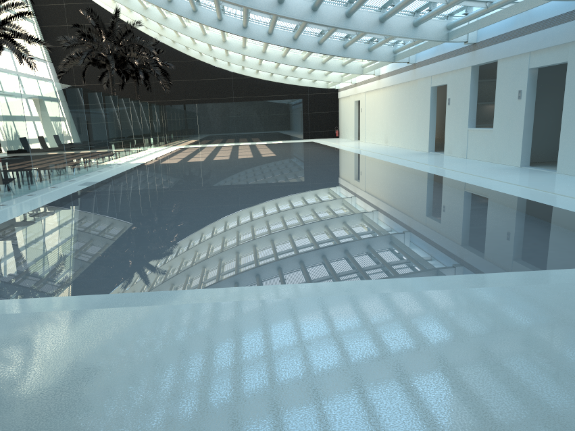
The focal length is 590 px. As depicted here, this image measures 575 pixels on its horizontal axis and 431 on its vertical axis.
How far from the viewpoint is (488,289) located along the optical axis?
15.6 ft

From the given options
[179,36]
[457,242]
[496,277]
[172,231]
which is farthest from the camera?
[179,36]

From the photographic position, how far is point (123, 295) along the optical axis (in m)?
5.10

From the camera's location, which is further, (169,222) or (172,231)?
(169,222)

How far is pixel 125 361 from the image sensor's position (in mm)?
3494

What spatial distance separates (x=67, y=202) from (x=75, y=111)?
23.8 feet

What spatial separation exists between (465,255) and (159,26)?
31.7 meters

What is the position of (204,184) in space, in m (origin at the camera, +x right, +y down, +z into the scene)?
(-2.03, -0.73, 14.61)

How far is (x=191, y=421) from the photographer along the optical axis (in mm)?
2717

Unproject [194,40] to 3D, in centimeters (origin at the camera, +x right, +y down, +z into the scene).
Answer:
(-508, -939, 3389)

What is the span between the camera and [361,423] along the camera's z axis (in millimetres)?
2656

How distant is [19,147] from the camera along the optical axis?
13.6m

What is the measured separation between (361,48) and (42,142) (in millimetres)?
13114

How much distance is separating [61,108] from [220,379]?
15645 mm

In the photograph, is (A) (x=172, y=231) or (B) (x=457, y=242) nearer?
(B) (x=457, y=242)

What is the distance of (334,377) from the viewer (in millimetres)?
3179

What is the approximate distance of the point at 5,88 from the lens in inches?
515

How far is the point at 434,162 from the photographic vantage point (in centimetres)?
1773

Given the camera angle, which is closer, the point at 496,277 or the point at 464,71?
the point at 496,277

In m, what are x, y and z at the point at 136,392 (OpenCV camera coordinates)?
(-0.82, 0.95, 3.06)

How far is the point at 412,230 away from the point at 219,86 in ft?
117

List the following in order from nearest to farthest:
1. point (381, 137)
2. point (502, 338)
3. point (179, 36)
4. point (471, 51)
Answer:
point (502, 338)
point (471, 51)
point (381, 137)
point (179, 36)

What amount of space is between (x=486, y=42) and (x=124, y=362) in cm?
1607
